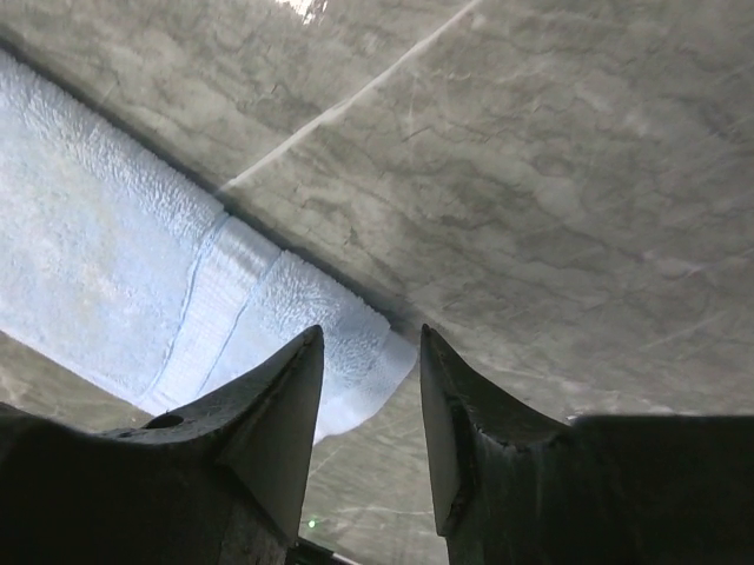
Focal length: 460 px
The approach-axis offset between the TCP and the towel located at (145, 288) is 3.6 centimetres.
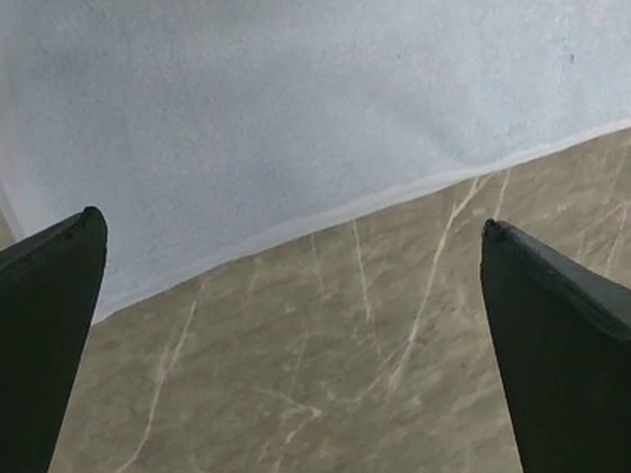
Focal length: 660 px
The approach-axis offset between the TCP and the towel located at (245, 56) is 12.7 centimetres.
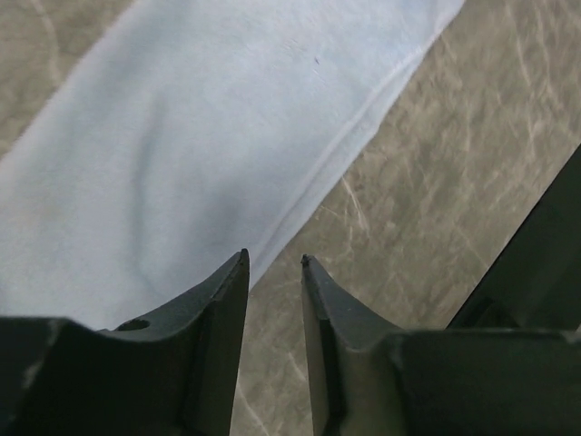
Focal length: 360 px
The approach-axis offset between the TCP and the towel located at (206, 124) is 11.5 centimetres.
